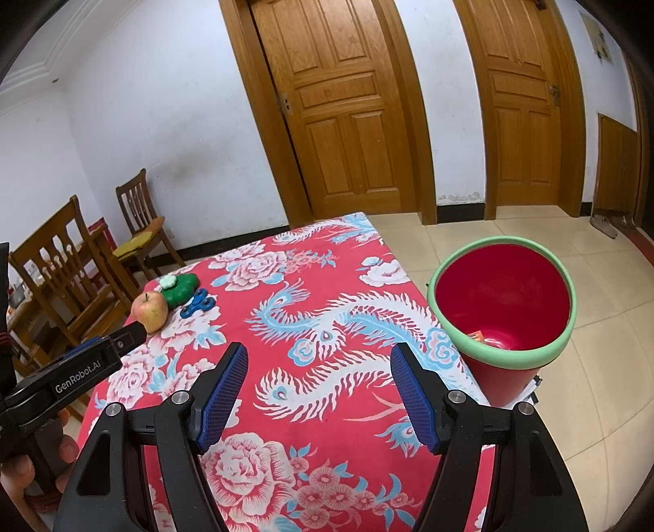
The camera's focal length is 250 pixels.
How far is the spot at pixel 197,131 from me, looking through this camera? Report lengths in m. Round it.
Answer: Around 1.33 m.
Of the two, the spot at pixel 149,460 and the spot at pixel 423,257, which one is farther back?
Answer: Probably the spot at pixel 423,257.
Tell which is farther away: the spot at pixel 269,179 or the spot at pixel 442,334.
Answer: The spot at pixel 269,179 is farther.
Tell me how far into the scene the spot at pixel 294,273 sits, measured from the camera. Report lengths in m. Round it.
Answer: Estimated at 0.40 m.
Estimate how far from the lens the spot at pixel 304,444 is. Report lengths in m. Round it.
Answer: Depth: 0.19 m.
